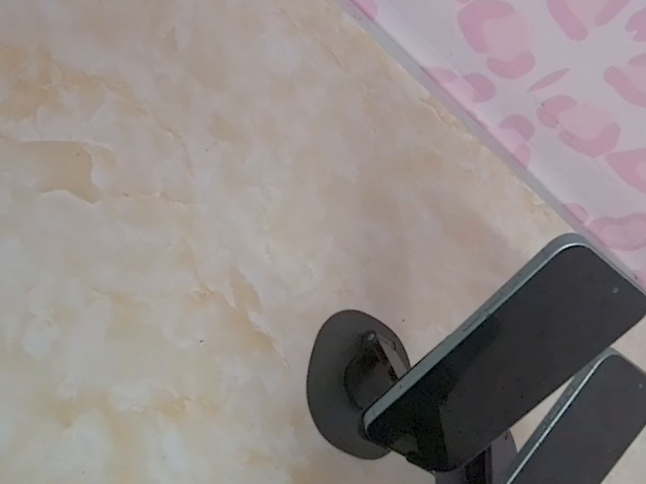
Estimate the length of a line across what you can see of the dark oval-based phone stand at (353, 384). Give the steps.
Real size ≈ 8.0 cm
Edge pixels: (340, 450), (368, 315)
Size in the image = √((368 − 340)² + (450 − 315)²) = 138 px
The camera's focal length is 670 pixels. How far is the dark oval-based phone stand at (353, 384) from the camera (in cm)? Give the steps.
Depth = focal length × real size / size in the image = 670 × 8.0 / 138 = 38.8 cm
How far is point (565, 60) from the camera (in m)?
0.515
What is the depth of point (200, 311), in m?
0.360
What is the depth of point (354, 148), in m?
0.461
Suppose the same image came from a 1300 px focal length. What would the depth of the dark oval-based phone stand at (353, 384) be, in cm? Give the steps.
Depth = focal length × real size / size in the image = 1300 × 8.0 / 138 = 75.4 cm
